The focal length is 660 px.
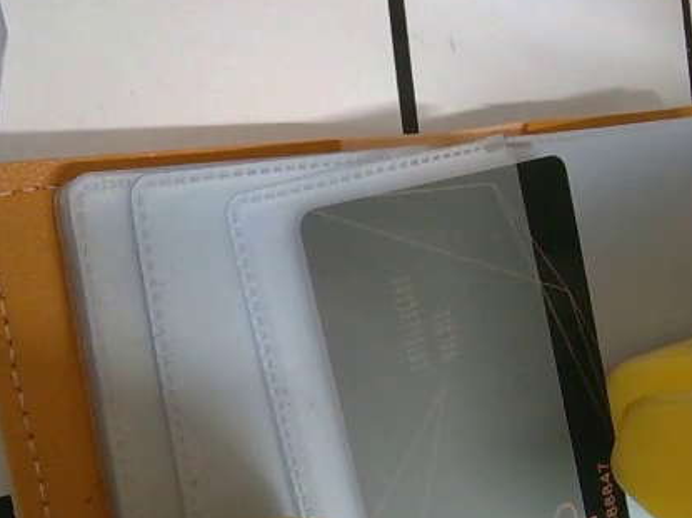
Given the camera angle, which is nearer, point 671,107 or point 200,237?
point 200,237

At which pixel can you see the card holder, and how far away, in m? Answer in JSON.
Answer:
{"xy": [5, 393], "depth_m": 0.075}

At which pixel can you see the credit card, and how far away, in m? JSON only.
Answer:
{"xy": [457, 393], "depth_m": 0.107}

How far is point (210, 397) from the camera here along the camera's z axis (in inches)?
3.34

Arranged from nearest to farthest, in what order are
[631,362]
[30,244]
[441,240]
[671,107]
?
1. [30,244]
2. [441,240]
3. [631,362]
4. [671,107]

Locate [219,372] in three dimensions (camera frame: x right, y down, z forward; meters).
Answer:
(-0.017, 0.015, 0.086)

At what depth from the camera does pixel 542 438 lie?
4.56 inches

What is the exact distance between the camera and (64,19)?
92 millimetres

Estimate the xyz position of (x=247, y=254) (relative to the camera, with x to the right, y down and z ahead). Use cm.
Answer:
(-1.3, -0.1, 8.9)

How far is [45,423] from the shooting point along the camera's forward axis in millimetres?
77

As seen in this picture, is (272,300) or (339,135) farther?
(339,135)

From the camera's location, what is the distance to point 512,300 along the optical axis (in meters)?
0.115

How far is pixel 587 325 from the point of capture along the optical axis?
126 mm

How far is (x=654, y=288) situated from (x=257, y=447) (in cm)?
9.4

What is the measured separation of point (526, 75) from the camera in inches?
5.79

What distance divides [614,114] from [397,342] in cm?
9.5

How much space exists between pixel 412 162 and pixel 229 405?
48 mm

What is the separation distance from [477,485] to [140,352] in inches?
2.35

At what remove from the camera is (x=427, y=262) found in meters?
0.106
